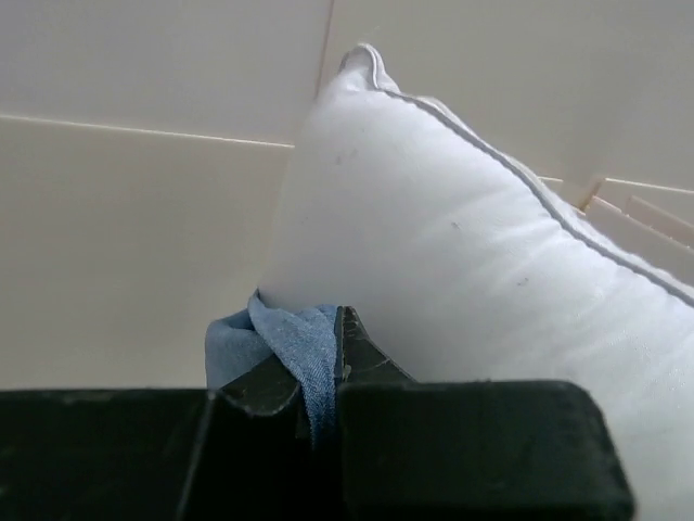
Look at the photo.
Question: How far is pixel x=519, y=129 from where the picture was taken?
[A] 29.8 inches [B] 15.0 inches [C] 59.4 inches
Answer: [A] 29.8 inches

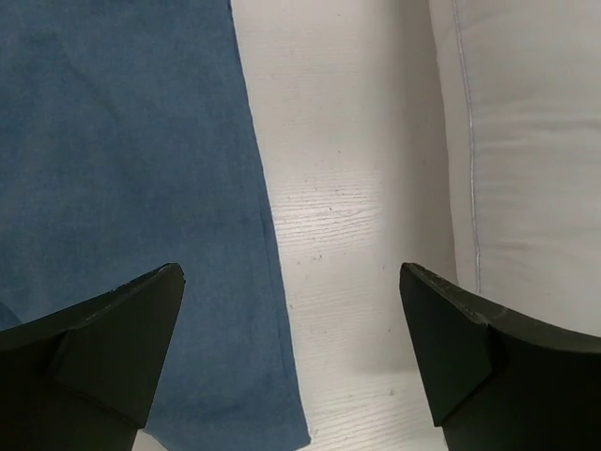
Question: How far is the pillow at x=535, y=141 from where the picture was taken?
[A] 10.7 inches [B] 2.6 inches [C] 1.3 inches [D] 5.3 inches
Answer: [A] 10.7 inches

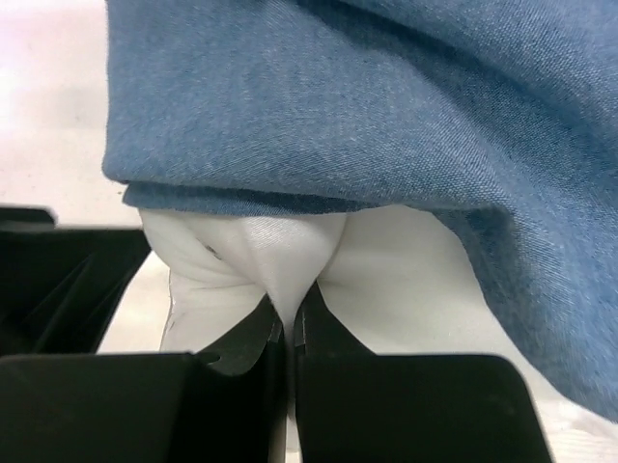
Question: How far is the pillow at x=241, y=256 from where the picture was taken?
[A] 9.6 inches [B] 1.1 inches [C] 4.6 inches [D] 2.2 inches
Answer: [C] 4.6 inches

